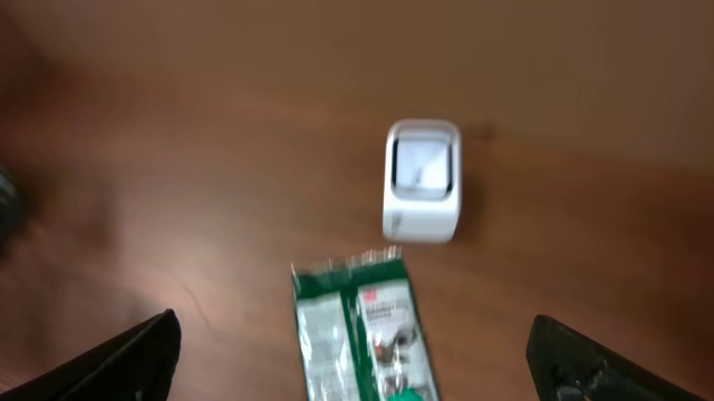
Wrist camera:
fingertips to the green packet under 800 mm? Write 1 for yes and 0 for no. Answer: 1
